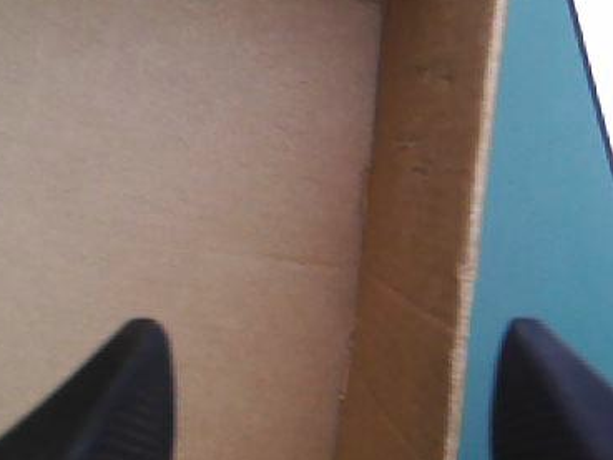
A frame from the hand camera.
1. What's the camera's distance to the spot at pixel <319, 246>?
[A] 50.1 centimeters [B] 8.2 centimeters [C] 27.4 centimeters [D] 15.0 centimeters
C
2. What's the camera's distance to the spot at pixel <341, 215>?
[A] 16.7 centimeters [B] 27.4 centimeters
B
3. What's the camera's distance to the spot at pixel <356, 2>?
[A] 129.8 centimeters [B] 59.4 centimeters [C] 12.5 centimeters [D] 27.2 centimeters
D
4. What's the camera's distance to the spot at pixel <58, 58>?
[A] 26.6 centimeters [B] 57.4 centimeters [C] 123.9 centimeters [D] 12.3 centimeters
A
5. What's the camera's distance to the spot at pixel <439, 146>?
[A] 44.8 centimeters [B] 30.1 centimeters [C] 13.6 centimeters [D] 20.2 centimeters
D
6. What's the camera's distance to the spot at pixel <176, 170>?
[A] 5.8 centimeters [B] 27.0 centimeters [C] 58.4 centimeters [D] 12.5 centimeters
B
